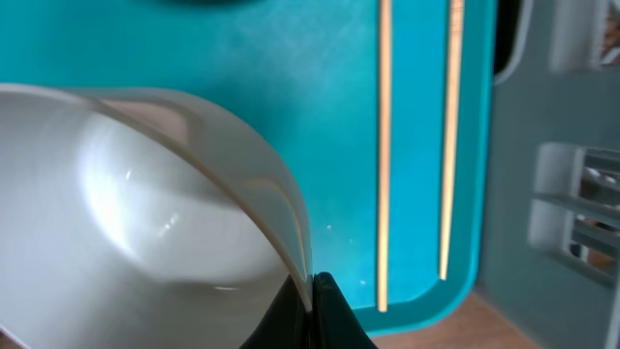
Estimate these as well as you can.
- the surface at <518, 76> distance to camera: 7.1in
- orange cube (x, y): not visible
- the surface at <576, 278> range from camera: 6.2in
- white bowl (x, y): <145, 223>
